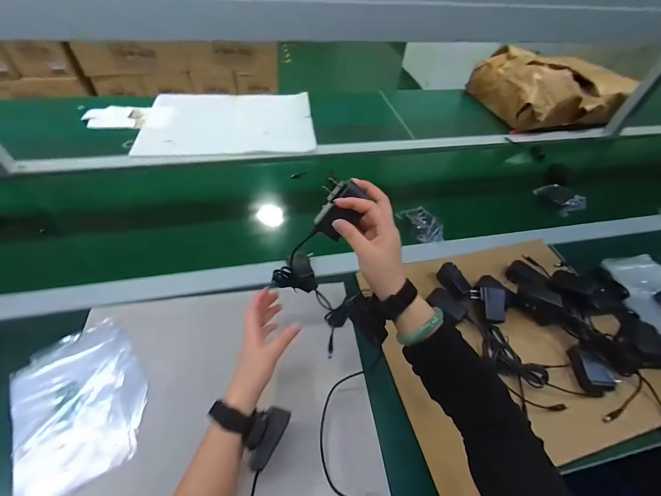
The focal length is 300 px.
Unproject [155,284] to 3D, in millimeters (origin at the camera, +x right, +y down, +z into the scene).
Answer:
(-437, 90, 750)

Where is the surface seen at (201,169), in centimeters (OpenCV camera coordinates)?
(-34.1, -20.6, 79.1)

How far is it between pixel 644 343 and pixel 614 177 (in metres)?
0.619

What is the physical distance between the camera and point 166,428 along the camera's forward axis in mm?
474

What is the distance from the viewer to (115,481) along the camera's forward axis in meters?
0.422

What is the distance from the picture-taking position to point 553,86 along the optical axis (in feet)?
3.524

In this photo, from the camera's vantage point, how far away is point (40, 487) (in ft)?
1.268

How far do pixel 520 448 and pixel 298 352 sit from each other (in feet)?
1.076

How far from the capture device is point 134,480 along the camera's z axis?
1.431ft

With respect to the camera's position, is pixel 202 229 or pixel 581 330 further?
pixel 202 229

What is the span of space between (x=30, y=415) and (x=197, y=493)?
30.4 cm

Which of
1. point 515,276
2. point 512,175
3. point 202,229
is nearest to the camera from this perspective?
point 515,276

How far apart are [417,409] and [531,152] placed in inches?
41.93

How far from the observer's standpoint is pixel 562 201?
32.53 inches

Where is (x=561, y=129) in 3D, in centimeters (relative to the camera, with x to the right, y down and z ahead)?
(88.1, -45.2, 114.6)

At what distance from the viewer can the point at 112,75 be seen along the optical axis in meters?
1.980

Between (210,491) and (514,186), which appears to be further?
(514,186)

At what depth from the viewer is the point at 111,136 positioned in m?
1.065

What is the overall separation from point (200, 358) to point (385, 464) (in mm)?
351

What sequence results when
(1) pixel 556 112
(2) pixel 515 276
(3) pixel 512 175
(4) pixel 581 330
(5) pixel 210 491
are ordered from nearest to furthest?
(5) pixel 210 491 < (4) pixel 581 330 < (2) pixel 515 276 < (1) pixel 556 112 < (3) pixel 512 175

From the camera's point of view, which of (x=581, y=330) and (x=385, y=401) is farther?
(x=581, y=330)

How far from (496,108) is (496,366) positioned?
1.058 metres

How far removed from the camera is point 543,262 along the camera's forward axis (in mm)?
694
